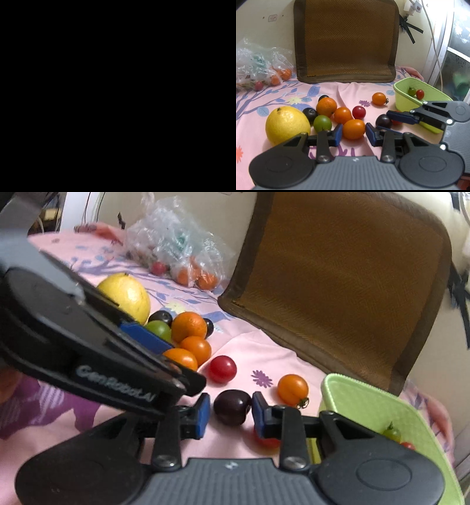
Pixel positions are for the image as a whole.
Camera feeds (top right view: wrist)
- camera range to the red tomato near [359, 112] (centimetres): 18.5
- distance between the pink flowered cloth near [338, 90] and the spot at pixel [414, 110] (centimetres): 16.3
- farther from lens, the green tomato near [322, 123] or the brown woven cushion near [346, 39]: brown woven cushion
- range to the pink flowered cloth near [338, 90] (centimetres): 24.3
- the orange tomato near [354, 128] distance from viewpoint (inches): 5.4
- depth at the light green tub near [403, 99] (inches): 8.2
